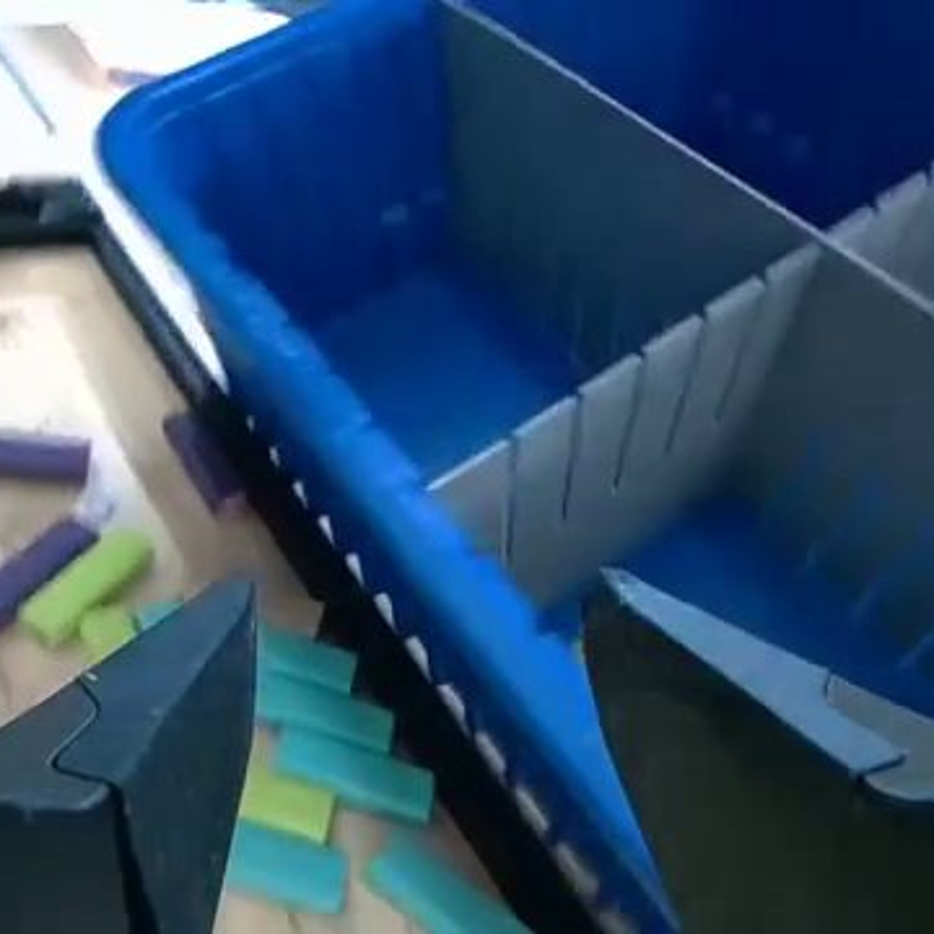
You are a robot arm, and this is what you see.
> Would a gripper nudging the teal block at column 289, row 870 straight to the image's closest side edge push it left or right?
left
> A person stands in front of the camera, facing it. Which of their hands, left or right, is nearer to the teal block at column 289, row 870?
right
